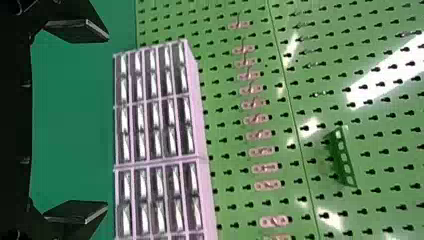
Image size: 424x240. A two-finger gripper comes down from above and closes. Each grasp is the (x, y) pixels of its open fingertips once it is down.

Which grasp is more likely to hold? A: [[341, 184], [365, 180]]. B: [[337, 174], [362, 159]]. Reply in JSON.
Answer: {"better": "B", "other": "off_balance"}

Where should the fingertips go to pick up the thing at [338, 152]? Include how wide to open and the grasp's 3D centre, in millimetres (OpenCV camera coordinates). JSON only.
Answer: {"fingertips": [[335, 166], [363, 164]], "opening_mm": 69, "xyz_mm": [359, 115, 564]}

